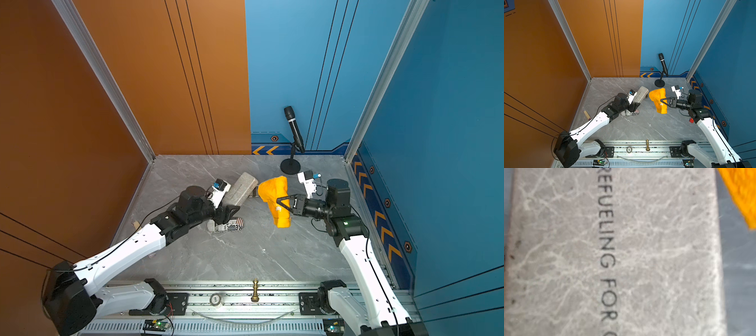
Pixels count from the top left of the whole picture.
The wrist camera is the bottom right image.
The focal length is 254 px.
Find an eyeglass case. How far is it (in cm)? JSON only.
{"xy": [612, 269], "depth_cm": 7.7}
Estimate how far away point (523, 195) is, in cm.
8.3
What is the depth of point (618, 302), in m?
0.074
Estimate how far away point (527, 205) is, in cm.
8.2
